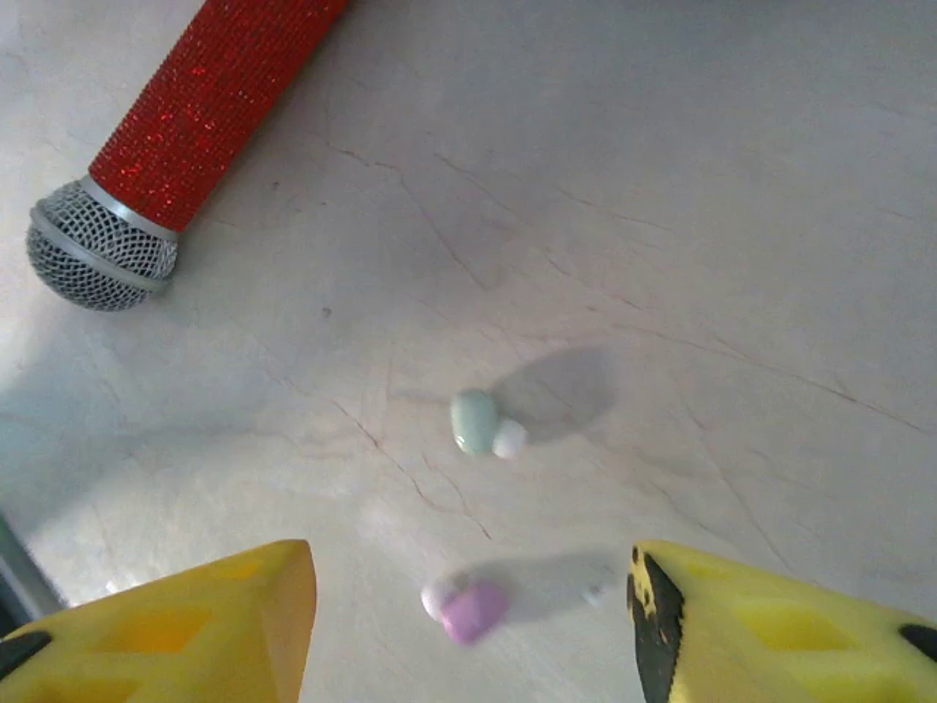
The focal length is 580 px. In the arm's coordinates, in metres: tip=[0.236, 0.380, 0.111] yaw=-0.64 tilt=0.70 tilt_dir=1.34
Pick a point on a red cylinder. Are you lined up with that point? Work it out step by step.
Red cylinder: at (242, 50)
Going straight down, the gripper lands at: (564, 512)
Gap right in the image ≈ -0.105 m
Gap up in the image ≈ 0.164 m
Image right, in the arm's axes = (cos(yaw), sin(yaw)) = (cos(-0.64), sin(-0.64)) = (0.802, -0.597)
Image up, in the arm's axes = (-sin(yaw), cos(yaw)) = (0.597, 0.802)
Move = gap right × image right + gap up × image up = -0.105 × (0.802, -0.597) + 0.164 × (0.597, 0.802) = (0.014, 0.194) m
New position = tip + move = (0.236, 0.380) + (0.014, 0.194) = (0.250, 0.574) m
Distance to move = √(0.014² + 0.194²) = 0.195 m
Lined up (within 0.02 m)? 0.195 ≥ 0.02, so no
